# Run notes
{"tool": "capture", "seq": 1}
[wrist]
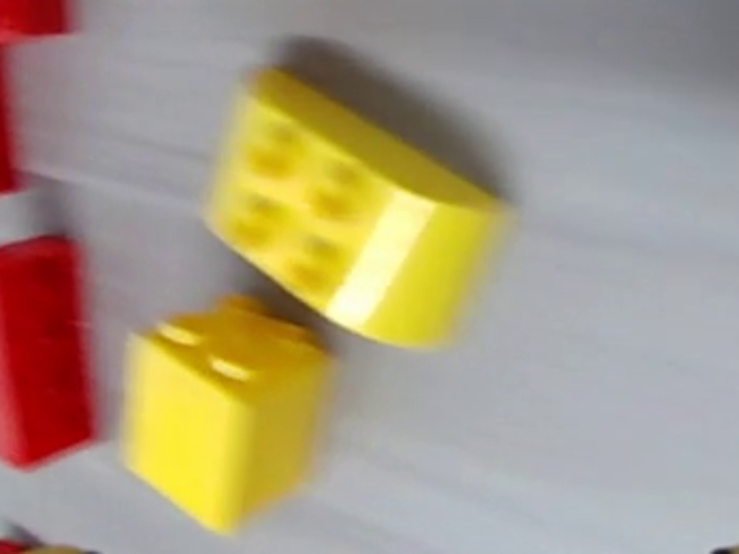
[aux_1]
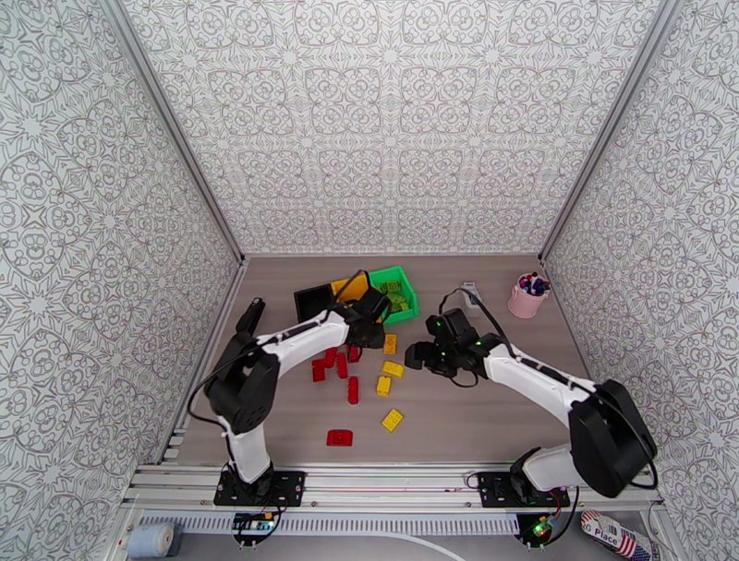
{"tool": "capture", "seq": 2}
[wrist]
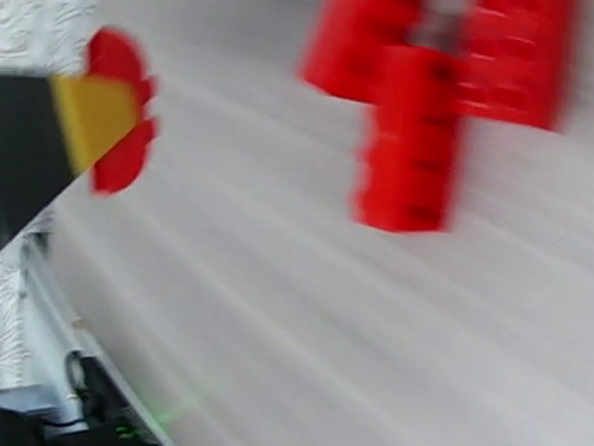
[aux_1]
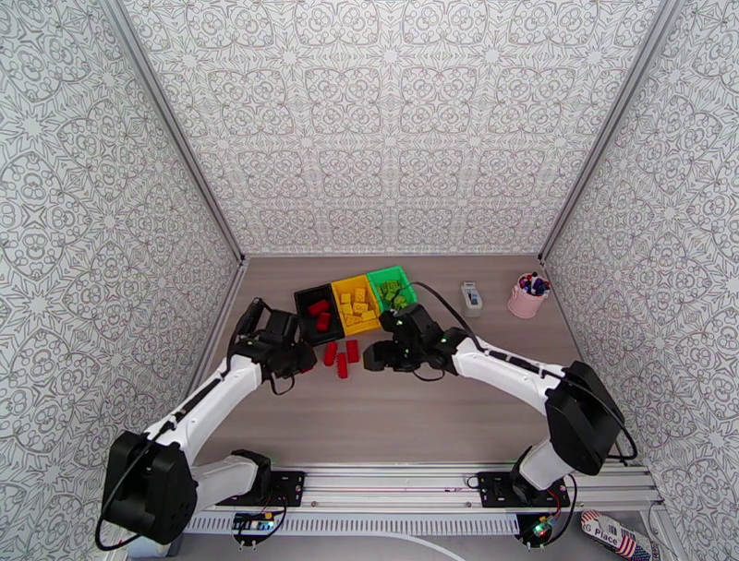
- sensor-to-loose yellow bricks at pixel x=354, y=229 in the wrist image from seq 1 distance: 164 mm.
